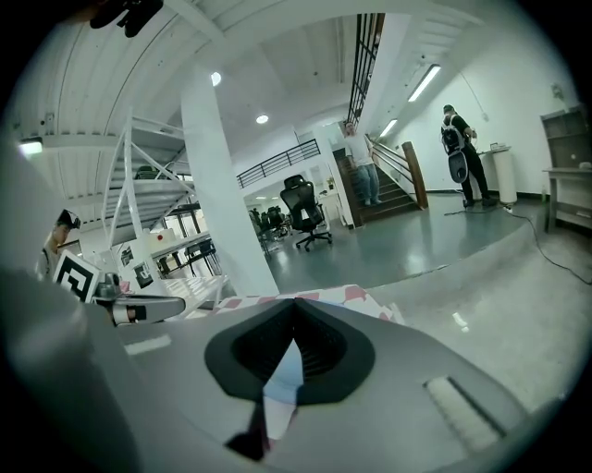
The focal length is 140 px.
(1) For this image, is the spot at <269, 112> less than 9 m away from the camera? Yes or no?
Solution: Yes.
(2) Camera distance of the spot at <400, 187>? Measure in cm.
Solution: 268.1 cm.
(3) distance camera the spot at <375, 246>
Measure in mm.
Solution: 1549 mm.
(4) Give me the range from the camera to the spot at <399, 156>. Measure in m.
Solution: 2.357 m.
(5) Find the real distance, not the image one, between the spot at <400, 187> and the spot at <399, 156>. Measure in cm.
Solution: 68.7 cm.
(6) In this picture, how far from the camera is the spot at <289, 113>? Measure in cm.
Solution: 557.4 cm.
